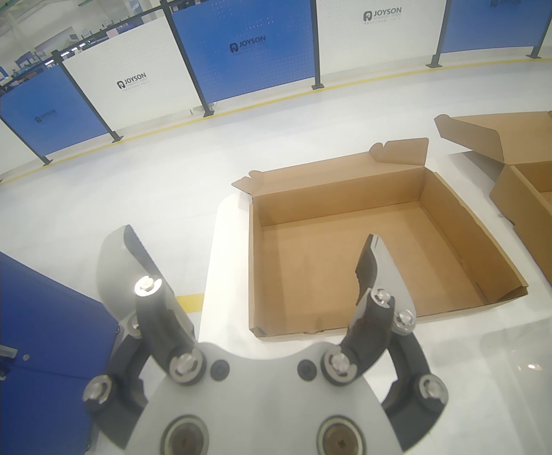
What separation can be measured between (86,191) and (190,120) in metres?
1.602

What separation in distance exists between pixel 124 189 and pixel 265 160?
4.882 ft

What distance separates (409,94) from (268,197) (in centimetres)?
265.7

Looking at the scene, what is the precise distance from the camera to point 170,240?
4.890 feet

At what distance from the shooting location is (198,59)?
240.2 centimetres

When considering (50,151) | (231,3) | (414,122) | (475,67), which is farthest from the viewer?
(50,151)

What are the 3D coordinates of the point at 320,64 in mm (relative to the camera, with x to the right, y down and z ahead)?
(658, -2034, 2491)

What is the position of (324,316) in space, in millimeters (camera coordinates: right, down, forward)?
(82, 127, 293)

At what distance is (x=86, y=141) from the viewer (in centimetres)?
315.1

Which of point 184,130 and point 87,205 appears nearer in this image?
point 87,205

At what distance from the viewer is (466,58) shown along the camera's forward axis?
237.6 cm

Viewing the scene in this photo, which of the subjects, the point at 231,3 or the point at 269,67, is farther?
the point at 269,67

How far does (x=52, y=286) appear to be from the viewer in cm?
78.7

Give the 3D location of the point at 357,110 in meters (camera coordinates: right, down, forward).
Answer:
(0.928, -1.213, 2.096)

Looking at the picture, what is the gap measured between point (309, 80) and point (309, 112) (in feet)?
2.428

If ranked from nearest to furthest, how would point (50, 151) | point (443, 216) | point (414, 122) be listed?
point (443, 216) < point (414, 122) < point (50, 151)

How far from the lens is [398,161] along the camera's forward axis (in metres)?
0.426

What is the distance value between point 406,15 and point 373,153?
9.542 ft

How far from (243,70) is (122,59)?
1466 mm

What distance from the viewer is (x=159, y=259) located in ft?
4.609

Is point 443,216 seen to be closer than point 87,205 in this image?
Yes

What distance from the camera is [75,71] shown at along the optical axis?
2.354 metres

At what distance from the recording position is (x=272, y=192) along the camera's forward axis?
0.379 metres
